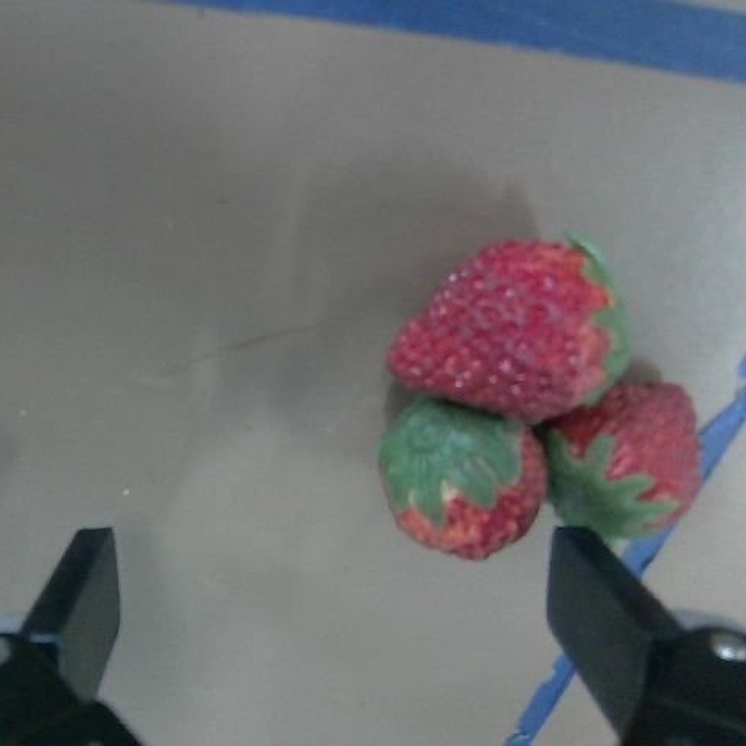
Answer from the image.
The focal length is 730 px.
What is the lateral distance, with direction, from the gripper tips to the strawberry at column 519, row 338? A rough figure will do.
That's 3 centimeters right.
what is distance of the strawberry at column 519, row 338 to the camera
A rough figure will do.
12 centimeters, roughly.
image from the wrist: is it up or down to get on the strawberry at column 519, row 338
Go up.
